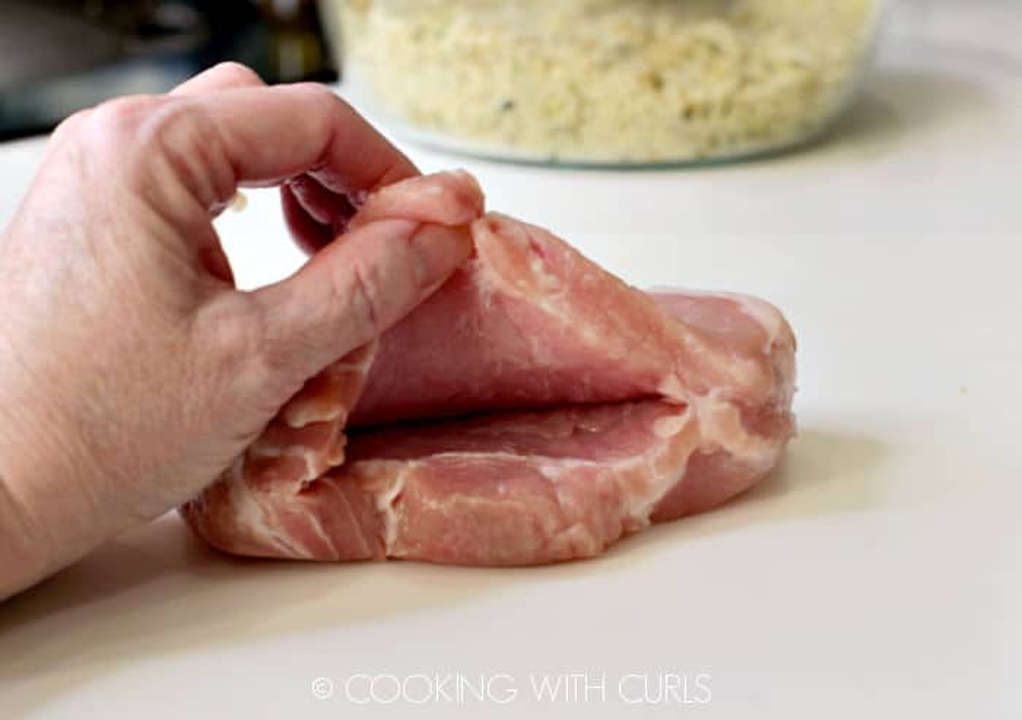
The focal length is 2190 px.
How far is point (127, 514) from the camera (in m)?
0.442
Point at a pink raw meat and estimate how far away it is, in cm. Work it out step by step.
Pixel: (511, 411)
Endpoints: (183, 511), (792, 349)
Apparent size = √((792 − 183)² + (511 − 349)²) = 630 px
Physical size ≈ 13.5 cm
Distance = focal length × physical size / apparent size = 2190 × 13.5 / 630 = 46.9 cm
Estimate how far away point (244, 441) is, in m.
0.446
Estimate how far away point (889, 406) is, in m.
0.526
